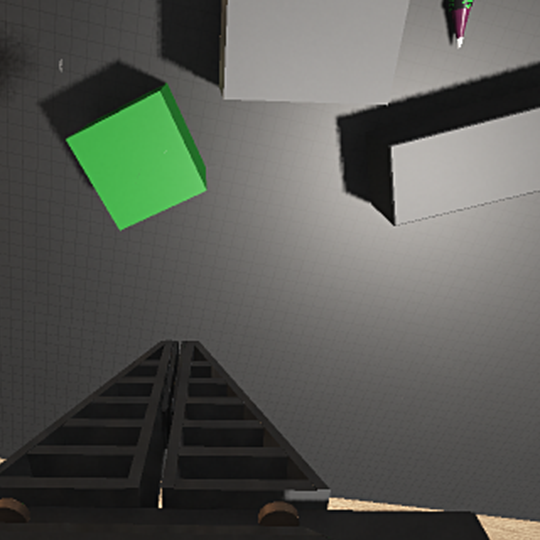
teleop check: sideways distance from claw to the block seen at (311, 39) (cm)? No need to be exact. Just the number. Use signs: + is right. 5
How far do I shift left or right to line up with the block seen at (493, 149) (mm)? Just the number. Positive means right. 152
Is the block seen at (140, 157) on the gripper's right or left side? left
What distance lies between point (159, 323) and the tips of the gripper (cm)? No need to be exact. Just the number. 23
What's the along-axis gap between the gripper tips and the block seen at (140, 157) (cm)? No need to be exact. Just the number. 15
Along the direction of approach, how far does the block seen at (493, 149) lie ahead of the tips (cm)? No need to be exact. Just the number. 16
